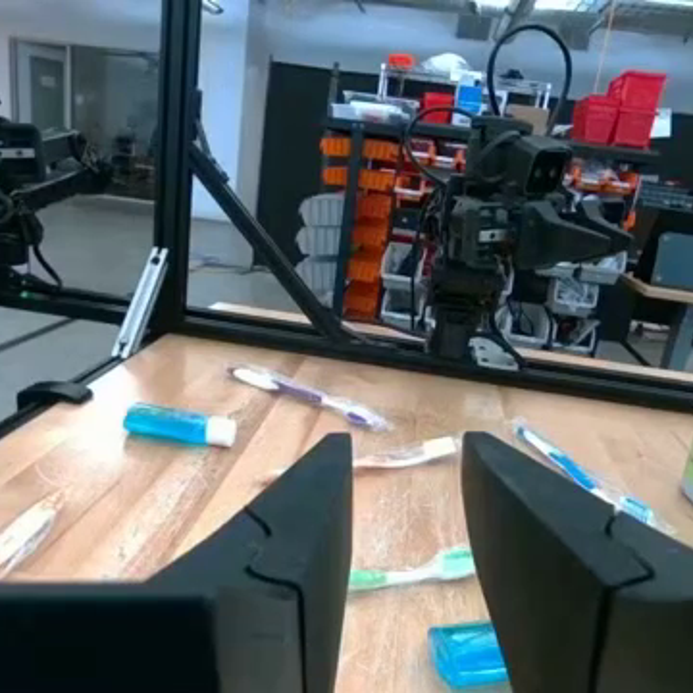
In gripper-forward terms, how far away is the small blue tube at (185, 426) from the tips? 365mm
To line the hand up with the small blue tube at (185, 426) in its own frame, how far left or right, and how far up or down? 145mm to the left, then 184mm down
